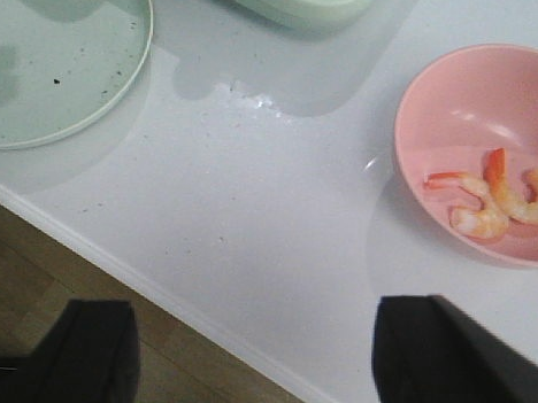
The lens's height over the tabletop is 32.6 cm.
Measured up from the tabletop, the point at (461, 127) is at 1.6 cm.
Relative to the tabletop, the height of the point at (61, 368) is 23.3 cm.
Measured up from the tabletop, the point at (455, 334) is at 22.6 cm.
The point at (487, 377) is 23.7 cm above the tabletop.
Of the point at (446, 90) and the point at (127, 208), the point at (446, 90) is higher.
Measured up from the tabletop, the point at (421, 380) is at 23.2 cm.
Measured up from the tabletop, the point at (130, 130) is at 0.0 cm.
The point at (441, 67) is 5.8 cm above the tabletop.
